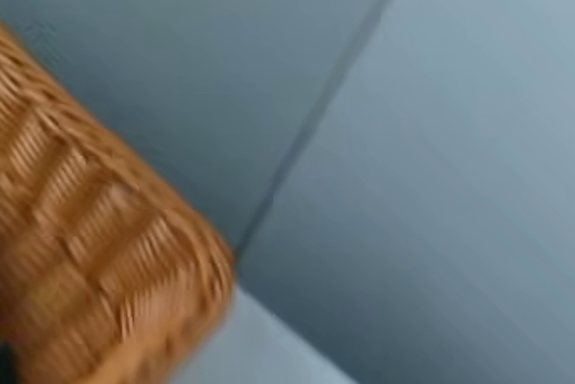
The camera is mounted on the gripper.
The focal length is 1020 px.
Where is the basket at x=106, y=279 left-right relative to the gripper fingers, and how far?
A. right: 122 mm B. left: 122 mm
B.
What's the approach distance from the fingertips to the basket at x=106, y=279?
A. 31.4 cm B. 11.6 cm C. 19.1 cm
A.
